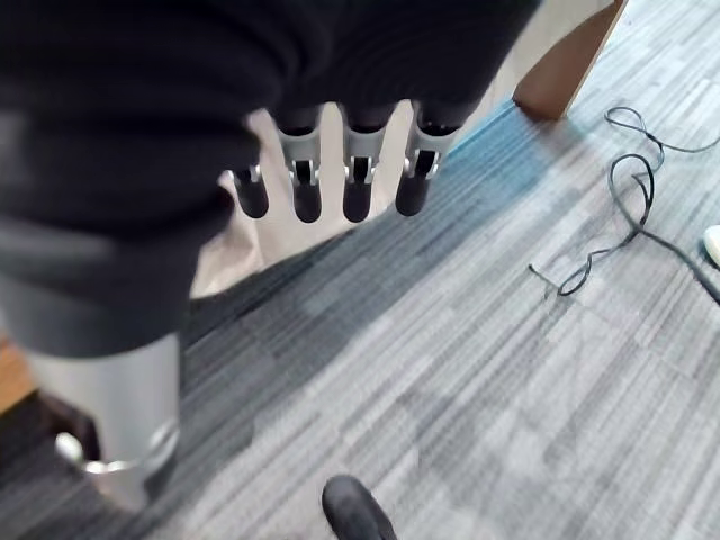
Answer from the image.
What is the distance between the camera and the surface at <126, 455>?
About 11.0 centimetres from the camera.
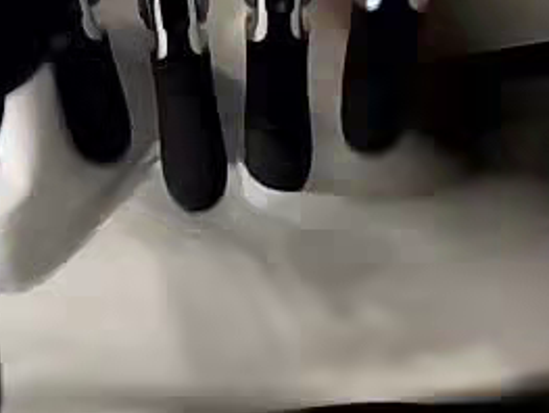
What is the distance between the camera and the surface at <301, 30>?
About 14.8 centimetres from the camera.
